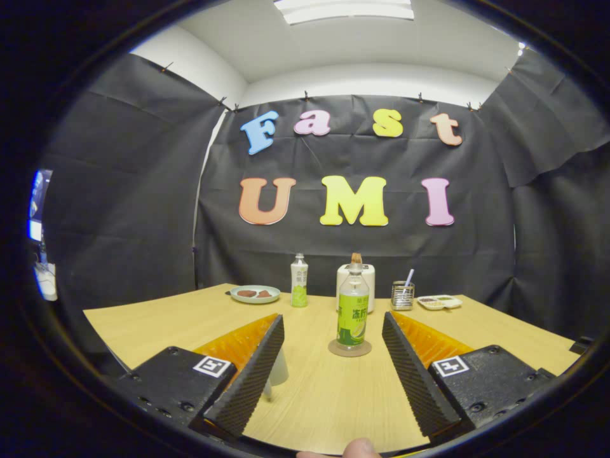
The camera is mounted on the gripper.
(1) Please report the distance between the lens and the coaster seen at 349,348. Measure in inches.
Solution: Estimated at 13.8 in.
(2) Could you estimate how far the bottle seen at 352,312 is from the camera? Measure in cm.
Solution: Close to 35.3 cm.
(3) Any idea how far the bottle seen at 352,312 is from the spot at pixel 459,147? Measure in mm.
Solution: Best guess: 1123 mm.
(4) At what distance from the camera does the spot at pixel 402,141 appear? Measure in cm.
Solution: Roughly 91.9 cm from the viewpoint.
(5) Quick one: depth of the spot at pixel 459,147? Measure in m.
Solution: It's roughly 0.804 m from the lens.
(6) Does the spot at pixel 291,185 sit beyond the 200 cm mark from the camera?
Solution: No
